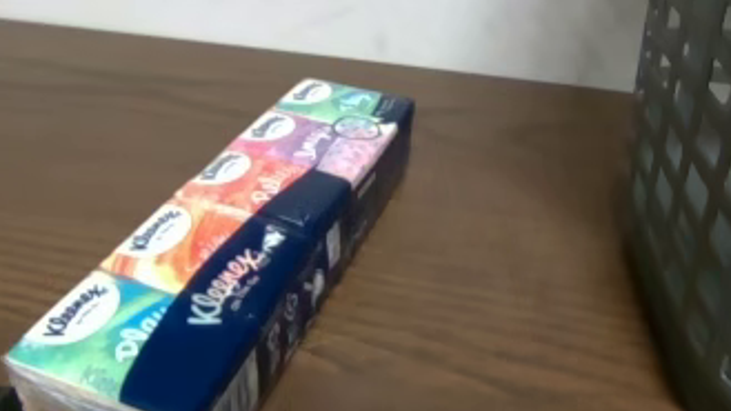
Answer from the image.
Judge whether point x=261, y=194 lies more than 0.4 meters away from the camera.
Nope.
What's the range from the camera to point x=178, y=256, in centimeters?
Estimated at 30 centimeters.
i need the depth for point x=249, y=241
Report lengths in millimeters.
310 millimeters from the camera.
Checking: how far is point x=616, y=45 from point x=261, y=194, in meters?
Somewhere around 0.38 meters.
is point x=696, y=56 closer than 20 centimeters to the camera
Nope.
